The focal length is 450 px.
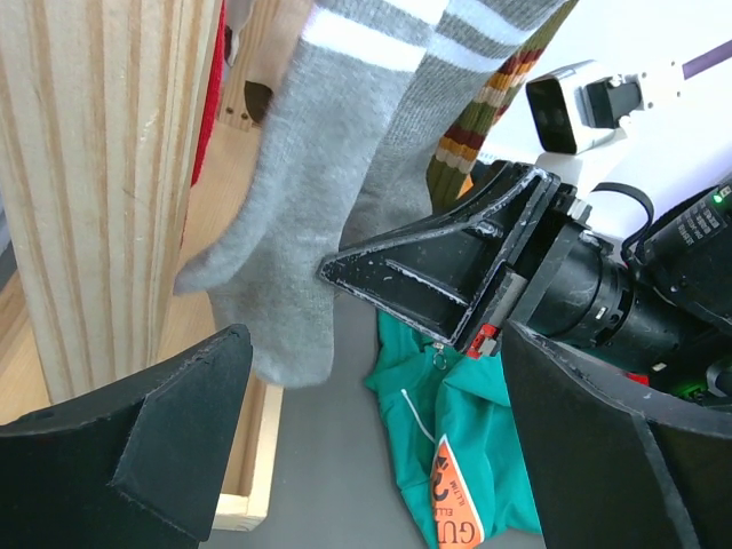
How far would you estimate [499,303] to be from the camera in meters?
0.221

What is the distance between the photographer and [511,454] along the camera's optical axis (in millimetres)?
461

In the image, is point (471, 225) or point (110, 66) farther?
point (471, 225)

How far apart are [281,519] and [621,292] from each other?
326mm

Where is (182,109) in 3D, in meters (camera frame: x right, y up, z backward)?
(-0.047, 0.041, -0.109)

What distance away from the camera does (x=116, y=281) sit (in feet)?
0.499

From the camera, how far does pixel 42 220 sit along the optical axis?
0.132 meters

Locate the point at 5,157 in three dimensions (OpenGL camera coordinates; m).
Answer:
(-0.097, 0.031, -0.117)

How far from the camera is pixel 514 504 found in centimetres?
43.3

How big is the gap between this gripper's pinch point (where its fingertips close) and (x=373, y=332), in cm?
40.4

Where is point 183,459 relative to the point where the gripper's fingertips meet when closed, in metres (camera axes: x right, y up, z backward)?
(-0.043, -0.021, 0.051)

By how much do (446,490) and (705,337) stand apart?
27.0 cm

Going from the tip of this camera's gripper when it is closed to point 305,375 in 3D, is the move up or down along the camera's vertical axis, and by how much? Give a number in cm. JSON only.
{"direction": "down", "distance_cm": 3.9}

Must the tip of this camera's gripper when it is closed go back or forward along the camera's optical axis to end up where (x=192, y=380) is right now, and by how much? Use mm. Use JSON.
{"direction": "back", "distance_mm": 47}

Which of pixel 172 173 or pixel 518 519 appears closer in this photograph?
pixel 172 173

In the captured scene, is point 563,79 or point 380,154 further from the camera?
point 380,154

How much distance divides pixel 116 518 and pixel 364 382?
0.431 meters

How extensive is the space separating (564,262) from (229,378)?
0.173 meters

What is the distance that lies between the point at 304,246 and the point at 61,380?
0.127 m

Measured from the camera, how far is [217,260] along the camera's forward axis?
20.2 centimetres

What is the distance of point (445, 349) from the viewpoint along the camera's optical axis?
0.544m

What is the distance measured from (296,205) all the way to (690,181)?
40.34 inches

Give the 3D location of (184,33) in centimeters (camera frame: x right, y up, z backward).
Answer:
(-4.1, 5.3, -9.6)

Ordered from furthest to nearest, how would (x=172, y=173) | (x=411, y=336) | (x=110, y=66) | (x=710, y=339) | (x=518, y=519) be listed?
1. (x=411, y=336)
2. (x=518, y=519)
3. (x=710, y=339)
4. (x=172, y=173)
5. (x=110, y=66)

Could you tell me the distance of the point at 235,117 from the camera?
66.3 cm

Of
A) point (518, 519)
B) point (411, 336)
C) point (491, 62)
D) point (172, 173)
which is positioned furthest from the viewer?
point (411, 336)

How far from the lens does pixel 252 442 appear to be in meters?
0.376
